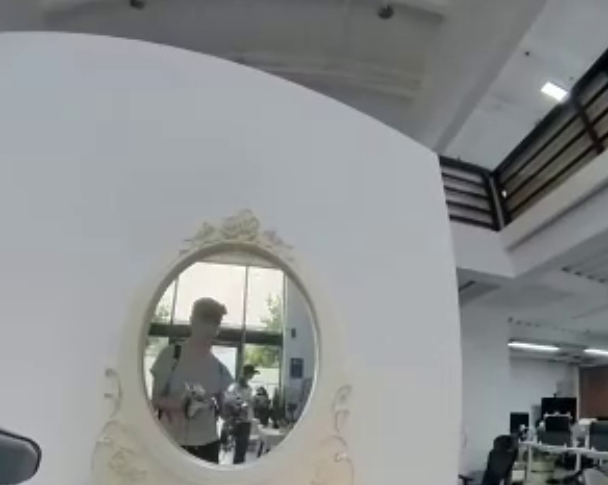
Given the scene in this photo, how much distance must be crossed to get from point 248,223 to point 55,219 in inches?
21.70

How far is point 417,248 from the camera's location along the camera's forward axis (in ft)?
3.274

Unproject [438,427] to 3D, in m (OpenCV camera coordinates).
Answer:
(0.396, 0.481, 0.748)

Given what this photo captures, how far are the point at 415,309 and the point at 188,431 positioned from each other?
71.0 centimetres

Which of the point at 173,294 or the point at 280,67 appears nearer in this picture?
the point at 173,294

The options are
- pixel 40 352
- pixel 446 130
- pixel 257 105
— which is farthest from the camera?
pixel 446 130

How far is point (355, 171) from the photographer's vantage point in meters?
1.066

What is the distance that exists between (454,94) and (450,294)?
4156 millimetres

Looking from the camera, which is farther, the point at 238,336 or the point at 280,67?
the point at 280,67

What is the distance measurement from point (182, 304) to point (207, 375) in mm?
197

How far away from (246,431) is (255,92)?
1108mm

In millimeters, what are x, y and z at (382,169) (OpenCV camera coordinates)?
(259, -248, 1111)

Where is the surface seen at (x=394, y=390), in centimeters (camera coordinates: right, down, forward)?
(25.0, 37.1, 75.7)

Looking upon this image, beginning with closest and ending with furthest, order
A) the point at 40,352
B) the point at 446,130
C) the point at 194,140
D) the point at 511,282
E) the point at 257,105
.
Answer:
the point at 40,352 < the point at 194,140 < the point at 257,105 < the point at 511,282 < the point at 446,130

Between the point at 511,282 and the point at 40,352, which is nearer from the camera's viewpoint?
the point at 40,352

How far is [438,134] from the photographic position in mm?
4499

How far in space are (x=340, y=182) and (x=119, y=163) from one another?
0.660 m

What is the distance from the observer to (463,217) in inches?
132.59

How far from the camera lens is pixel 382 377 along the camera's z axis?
2.501ft

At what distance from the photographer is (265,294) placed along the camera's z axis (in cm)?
83.0

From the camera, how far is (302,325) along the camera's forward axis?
0.813 metres

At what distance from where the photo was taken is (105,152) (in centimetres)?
88.5

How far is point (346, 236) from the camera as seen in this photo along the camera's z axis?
932 millimetres
